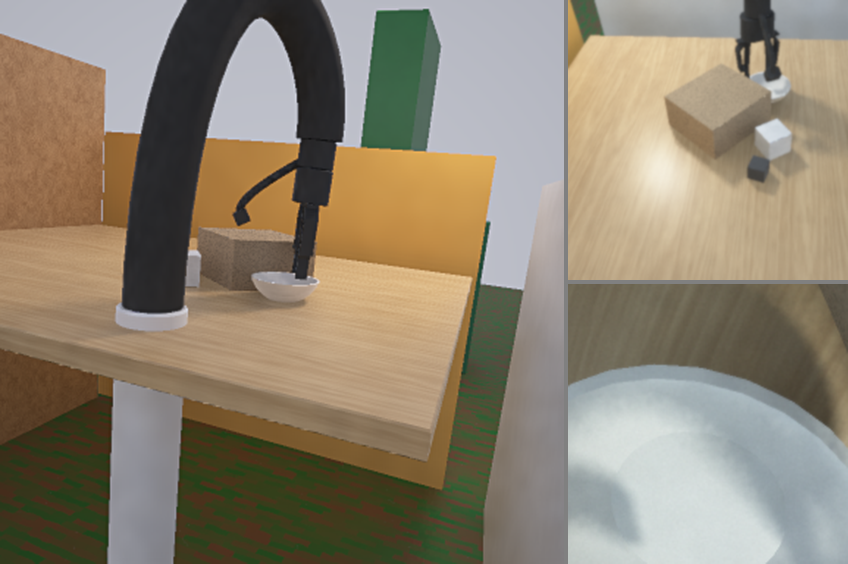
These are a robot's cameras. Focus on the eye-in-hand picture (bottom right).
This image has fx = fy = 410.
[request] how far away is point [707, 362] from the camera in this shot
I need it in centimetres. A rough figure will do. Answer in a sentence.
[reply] The estimated depth of point [707, 362] from the camera is 12 centimetres.
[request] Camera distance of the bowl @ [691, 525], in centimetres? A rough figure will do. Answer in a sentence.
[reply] Looking through the camera, the bowl @ [691, 525] is about 13 centimetres away.
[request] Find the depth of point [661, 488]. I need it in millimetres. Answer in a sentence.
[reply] The distance between the lens and point [661, 488] is 130 millimetres.
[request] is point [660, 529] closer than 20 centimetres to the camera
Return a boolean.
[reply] True
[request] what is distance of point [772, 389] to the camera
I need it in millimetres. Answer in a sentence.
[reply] Point [772, 389] has a depth from the camera of 117 millimetres.
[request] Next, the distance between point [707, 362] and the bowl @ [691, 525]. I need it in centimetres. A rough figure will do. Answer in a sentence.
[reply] Point [707, 362] and the bowl @ [691, 525] are 5 centimetres apart.
